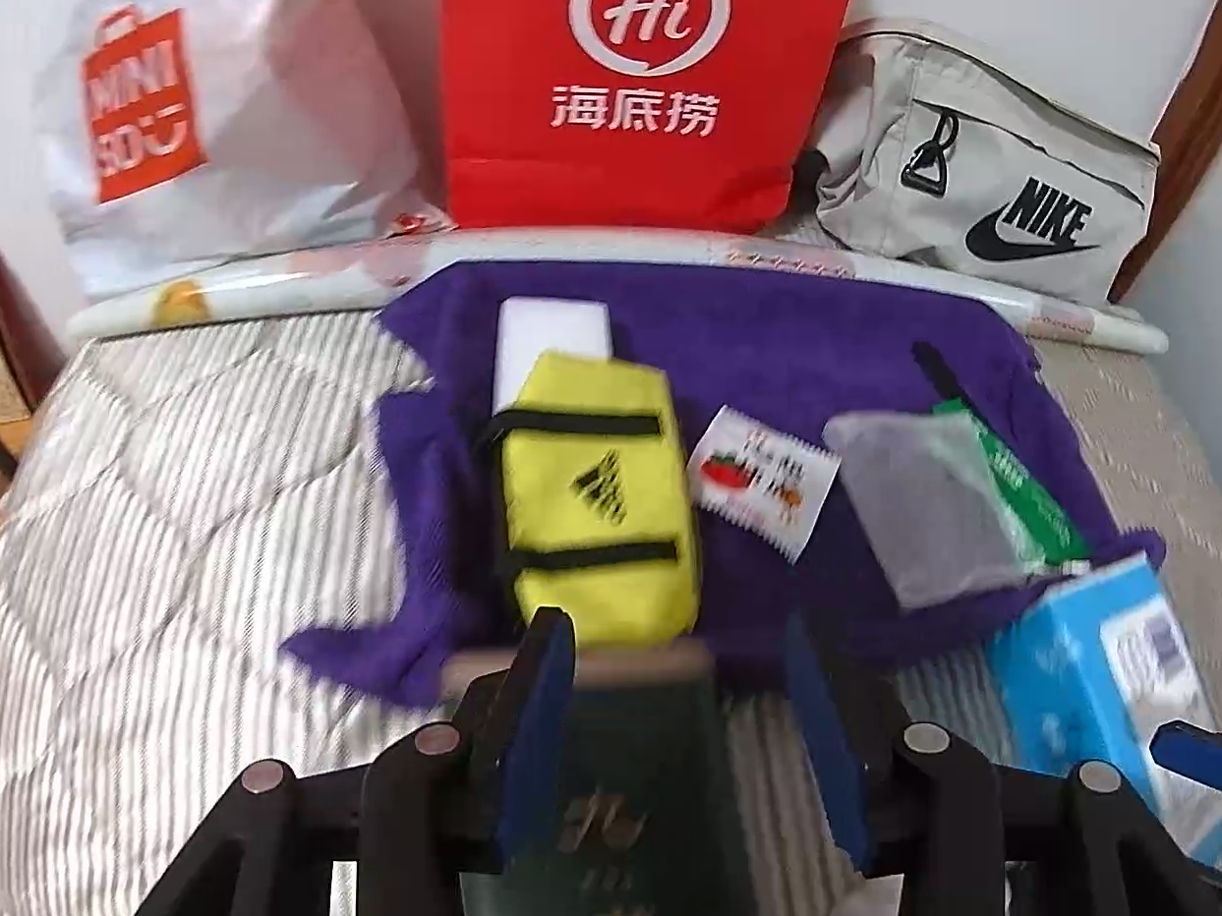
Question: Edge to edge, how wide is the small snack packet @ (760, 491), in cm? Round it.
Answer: The small snack packet @ (760, 491) is roughly 6 cm across.

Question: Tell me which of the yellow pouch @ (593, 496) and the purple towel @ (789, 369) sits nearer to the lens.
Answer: The yellow pouch @ (593, 496) and the purple towel @ (789, 369) differ in depth, and the closer of them is the yellow pouch.

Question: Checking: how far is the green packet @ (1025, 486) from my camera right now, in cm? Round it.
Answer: The z-distance from the camera to the green packet @ (1025, 486) is 30 cm.

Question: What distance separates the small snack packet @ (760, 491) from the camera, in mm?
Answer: Relative to the camera, the small snack packet @ (760, 491) sits at a depth of 263 mm.

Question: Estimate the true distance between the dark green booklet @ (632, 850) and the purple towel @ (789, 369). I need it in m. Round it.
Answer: The distance of the dark green booklet @ (632, 850) from the purple towel @ (789, 369) is about 0.26 m.

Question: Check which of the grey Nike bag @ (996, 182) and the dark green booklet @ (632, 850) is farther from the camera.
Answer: Of the grey Nike bag @ (996, 182) and the dark green booklet @ (632, 850), the one sitting further away is the grey Nike bag.

